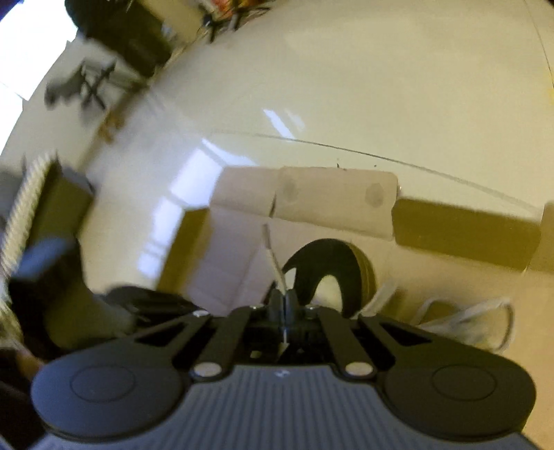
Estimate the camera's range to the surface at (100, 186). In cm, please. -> 102.7cm or so.
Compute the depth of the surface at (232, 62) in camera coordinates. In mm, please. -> 688mm.
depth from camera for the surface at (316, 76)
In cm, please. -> About 40.1cm from the camera.
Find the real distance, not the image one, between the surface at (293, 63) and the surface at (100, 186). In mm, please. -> It comes to 1096mm.
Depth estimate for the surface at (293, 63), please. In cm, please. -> About 46.9cm.
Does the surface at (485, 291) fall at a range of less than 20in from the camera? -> Yes.
